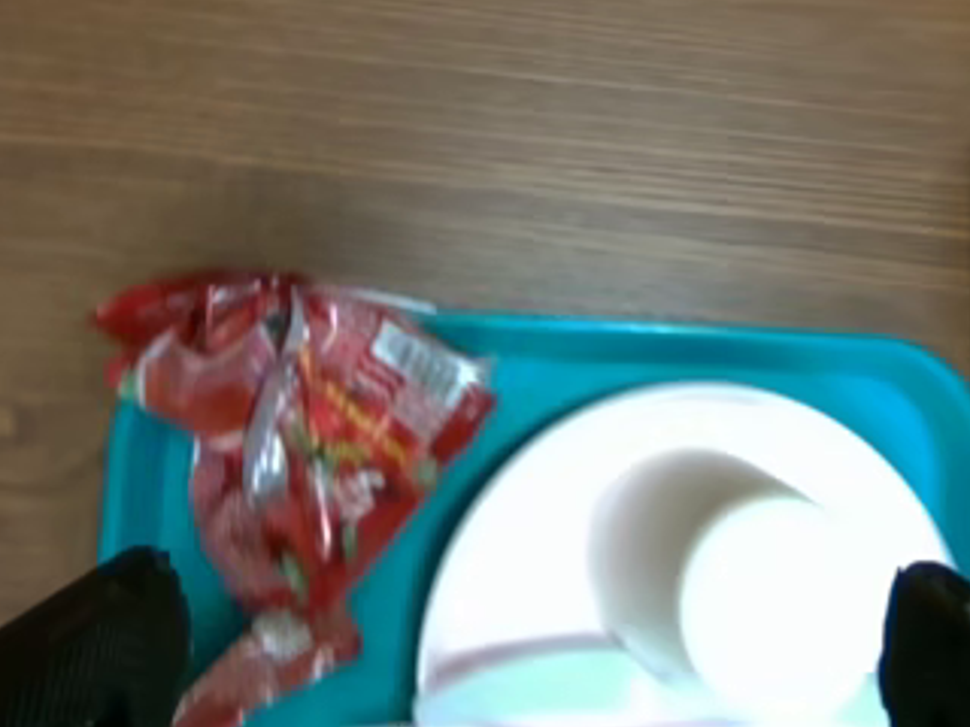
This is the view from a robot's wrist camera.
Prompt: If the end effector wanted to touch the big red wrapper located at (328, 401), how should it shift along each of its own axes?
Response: Left by 6.4 centimeters, down by 10.4 centimeters, forward by 18.2 centimeters

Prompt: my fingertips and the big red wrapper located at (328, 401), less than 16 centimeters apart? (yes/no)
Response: No

